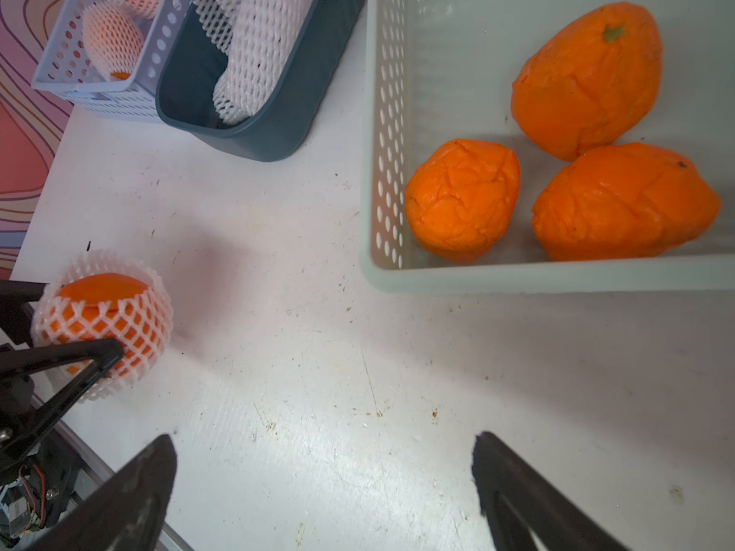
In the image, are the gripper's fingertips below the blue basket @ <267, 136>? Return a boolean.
true
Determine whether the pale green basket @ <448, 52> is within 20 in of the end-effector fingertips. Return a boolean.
true
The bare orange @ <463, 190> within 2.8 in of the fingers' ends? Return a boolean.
false
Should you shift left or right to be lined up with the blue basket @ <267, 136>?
left
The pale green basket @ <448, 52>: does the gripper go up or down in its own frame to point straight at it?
up
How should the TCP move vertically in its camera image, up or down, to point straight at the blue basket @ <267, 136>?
up
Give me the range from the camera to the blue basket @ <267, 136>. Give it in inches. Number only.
10.5
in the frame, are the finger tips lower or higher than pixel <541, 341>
lower
